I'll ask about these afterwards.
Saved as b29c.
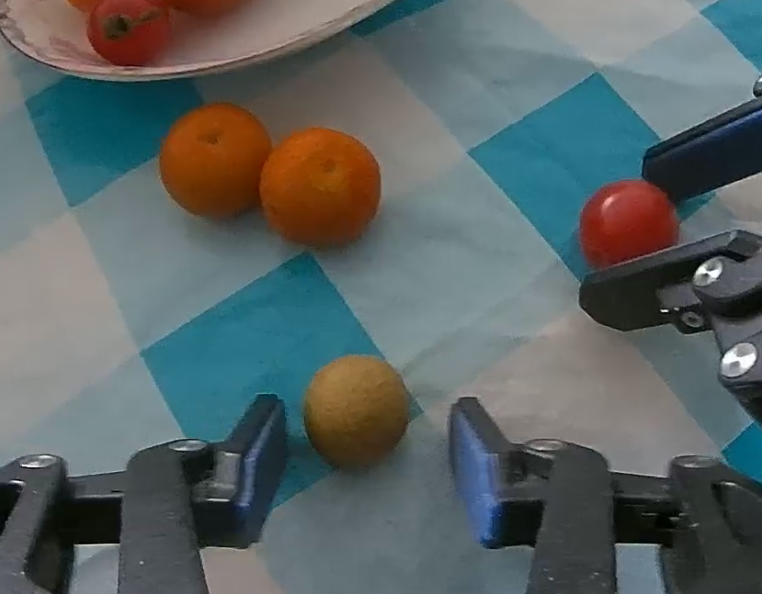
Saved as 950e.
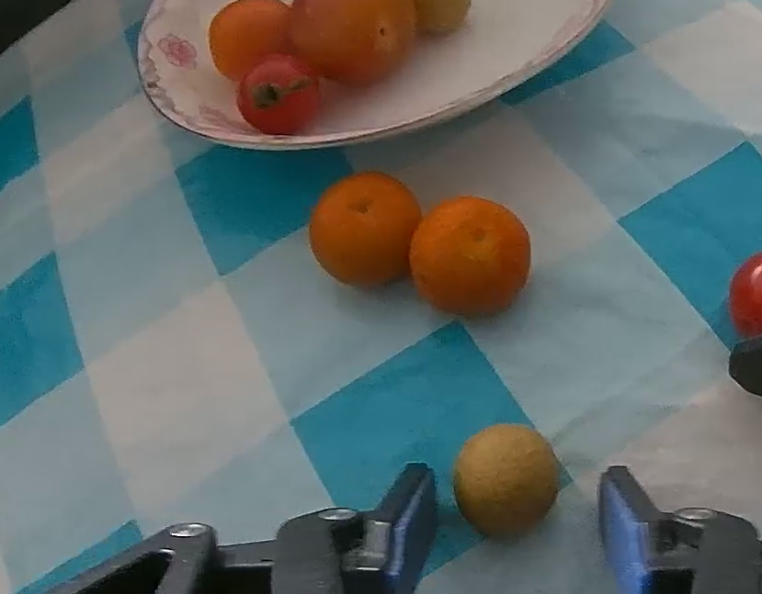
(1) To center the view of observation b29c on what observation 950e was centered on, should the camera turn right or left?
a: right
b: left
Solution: b
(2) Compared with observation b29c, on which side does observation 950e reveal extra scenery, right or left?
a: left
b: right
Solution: a
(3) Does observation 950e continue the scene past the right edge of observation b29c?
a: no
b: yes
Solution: a
